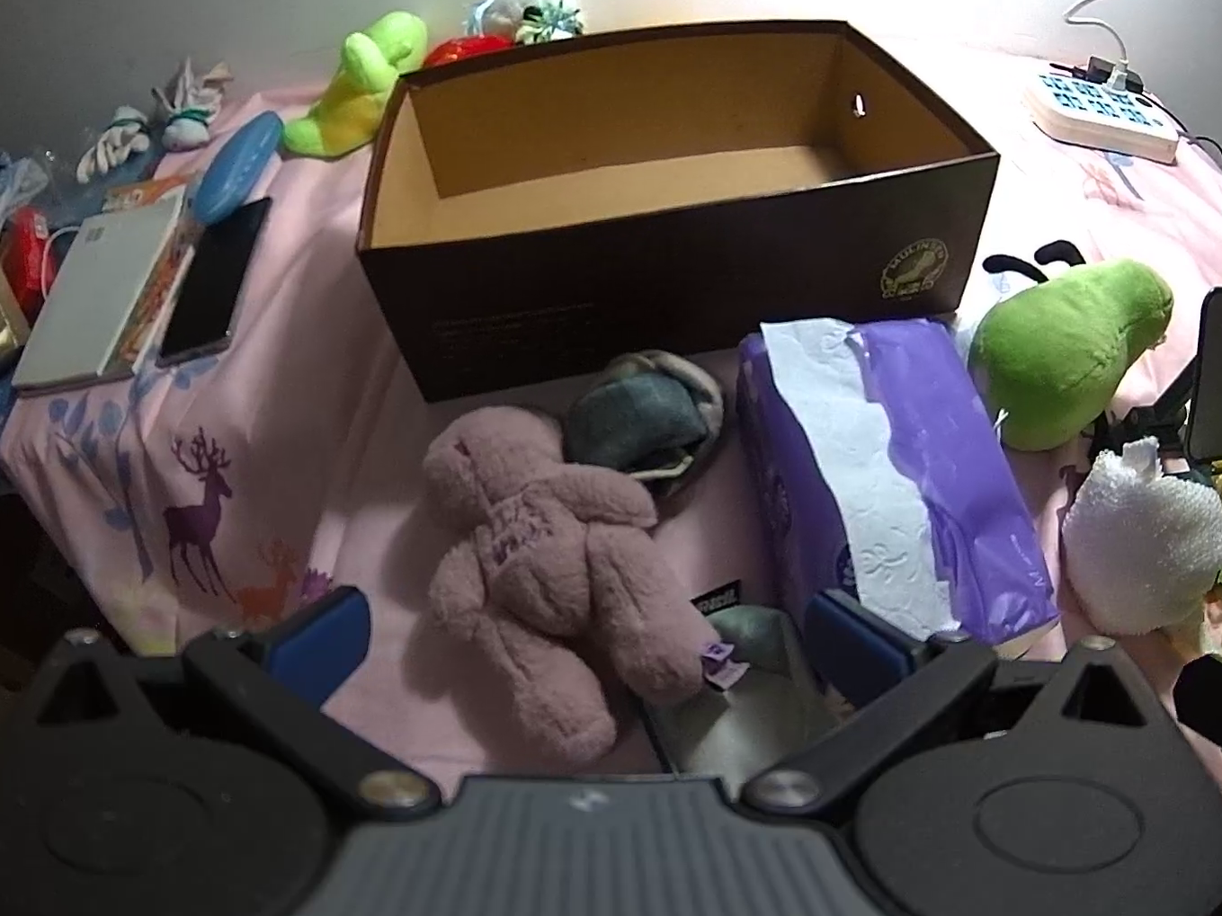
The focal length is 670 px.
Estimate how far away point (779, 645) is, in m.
0.236
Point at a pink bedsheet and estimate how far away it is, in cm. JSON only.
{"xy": [314, 415], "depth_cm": 39.5}
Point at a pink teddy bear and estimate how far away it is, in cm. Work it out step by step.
Location: (554, 570)
Edges: (456, 636), (653, 505)
Apparent size = √((653 − 456)² + (636 − 505)²) = 237 px
True size ≈ 9.5 cm
Distance = focal length × true size ÷ apparent size = 670 × 9.5 ÷ 237 = 26.9 cm
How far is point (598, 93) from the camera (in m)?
0.430
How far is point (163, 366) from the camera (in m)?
0.444
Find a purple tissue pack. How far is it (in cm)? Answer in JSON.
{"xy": [943, 440], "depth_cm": 23.7}
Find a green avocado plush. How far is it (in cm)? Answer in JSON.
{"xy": [1054, 351], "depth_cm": 25.4}
